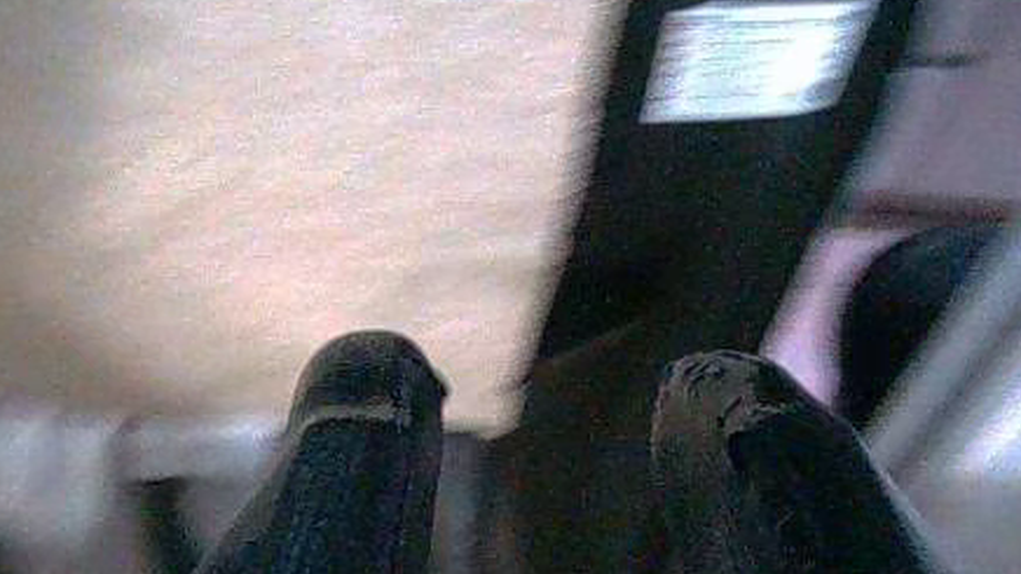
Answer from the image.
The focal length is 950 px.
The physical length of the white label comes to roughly 7.0 centimeters.
